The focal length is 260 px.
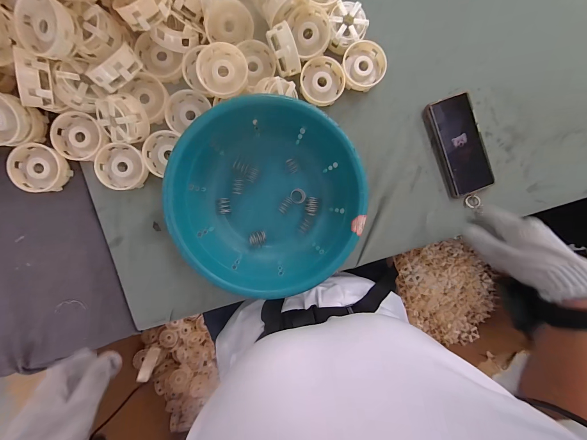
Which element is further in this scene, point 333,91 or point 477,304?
point 477,304

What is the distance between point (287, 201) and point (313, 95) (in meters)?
0.176

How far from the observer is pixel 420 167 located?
0.461 meters

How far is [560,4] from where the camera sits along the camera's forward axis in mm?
482

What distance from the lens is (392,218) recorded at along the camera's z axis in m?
0.466

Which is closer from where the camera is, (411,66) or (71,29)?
(71,29)

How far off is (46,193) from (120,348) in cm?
75.4

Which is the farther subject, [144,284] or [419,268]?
[419,268]

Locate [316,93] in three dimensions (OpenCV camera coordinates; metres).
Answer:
(0.037, -0.203, 0.417)

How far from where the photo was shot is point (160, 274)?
422 millimetres

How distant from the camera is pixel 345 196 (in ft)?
1.301

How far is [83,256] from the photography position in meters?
0.401

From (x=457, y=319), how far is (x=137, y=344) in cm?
123.9

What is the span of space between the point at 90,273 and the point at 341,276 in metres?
0.415

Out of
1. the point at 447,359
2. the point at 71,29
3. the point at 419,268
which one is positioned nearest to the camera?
the point at 447,359

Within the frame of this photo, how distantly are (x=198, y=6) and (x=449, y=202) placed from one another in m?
0.500

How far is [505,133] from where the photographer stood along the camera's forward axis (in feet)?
1.547

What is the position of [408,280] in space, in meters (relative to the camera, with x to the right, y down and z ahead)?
(0.365, 0.193, 0.832)

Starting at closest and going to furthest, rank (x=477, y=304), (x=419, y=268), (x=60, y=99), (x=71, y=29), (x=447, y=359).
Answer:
(x=447, y=359) → (x=71, y=29) → (x=60, y=99) → (x=419, y=268) → (x=477, y=304)

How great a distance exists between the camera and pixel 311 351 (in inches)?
10.76

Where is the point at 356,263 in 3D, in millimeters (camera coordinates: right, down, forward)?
(109, 76, 455)

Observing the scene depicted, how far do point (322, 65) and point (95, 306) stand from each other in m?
0.530

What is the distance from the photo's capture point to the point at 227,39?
392 millimetres
